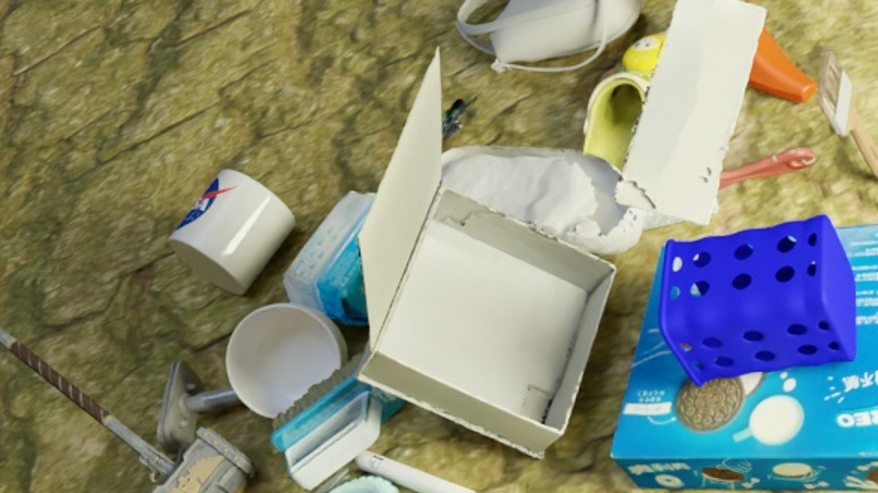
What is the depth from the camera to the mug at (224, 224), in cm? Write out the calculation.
Edges: (267, 187), (200, 274)
Actual span parallel to the image plane: about 11.1 cm
Span in the image = sqrt((267 - 200)^2 + (274 - 187)^2) = 110 px
Focal length: about 1370 px
Distance = focal length * actual span / span in the image = 1370 * 11.1 / 110 = 138.2 cm
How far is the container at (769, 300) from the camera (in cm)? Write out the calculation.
Edges: (659, 316), (855, 284)
Actual span parallel to the image plane: about 13.6 cm
Span in the image = sqrt((855 - 659)^2 + (316 - 284)^2) = 199 px
Distance = focal length * actual span / span in the image = 1370 * 13.6 / 199 = 93.6 cm
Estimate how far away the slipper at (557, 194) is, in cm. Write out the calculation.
Edges: (443, 154), (642, 233)
Actual span parallel to the image plane: about 18.7 cm
Span in the image = sqrt((642 - 443)^2 + (233 - 154)^2) = 214 px
Distance = focal length * actual span / span in the image = 1370 * 18.7 / 214 = 119.7 cm
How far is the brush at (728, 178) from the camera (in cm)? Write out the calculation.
Edges: (647, 219), (812, 149)
Actual span parallel to the image plane: about 14.8 cm
Span in the image = sqrt((812 - 647)^2 + (219 - 149)^2) = 179 px
Distance = focal length * actual span / span in the image = 1370 * 14.8 / 179 = 113.3 cm
